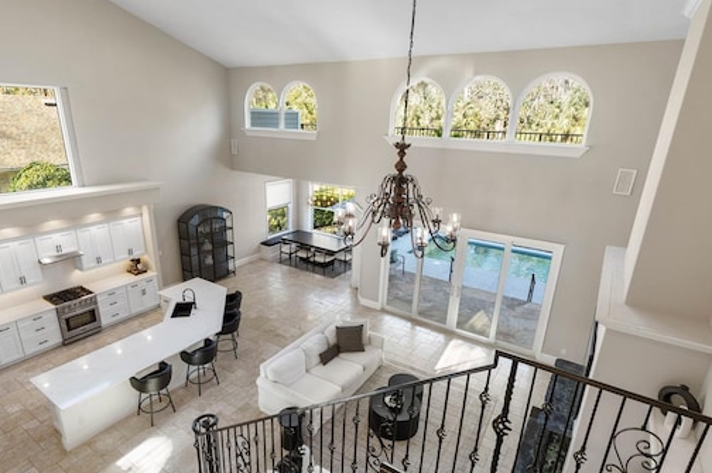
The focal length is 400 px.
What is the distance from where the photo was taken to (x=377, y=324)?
8756 millimetres

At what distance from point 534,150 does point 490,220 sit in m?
1.35

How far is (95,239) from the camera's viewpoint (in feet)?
25.1

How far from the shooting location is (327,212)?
13.4m

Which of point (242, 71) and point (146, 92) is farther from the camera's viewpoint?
point (242, 71)

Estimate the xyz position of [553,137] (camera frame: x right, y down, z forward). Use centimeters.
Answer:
(312, -157, 686)

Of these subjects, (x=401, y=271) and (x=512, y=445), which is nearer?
(x=512, y=445)

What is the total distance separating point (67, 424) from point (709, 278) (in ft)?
23.5

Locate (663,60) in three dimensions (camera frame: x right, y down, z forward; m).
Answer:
(4.02, -2.32, 5.84)

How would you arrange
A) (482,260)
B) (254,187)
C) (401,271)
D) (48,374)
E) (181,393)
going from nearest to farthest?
(48,374)
(181,393)
(482,260)
(401,271)
(254,187)

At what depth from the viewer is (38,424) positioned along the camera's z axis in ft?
17.4

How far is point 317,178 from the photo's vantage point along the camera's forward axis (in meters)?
9.33

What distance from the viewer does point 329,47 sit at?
25.9ft

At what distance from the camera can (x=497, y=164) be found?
7.20 meters

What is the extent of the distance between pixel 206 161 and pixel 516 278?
7.67 metres

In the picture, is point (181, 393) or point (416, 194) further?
point (181, 393)

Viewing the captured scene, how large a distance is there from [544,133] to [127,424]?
7859 millimetres

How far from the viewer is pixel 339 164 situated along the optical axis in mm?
8960

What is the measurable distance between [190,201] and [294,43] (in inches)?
179

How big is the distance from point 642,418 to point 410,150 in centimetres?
552

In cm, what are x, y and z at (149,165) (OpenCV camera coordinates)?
(-466, -158, 870)

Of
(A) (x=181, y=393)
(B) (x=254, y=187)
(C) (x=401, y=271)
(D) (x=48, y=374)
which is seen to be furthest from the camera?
(B) (x=254, y=187)

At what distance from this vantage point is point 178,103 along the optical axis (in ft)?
29.8
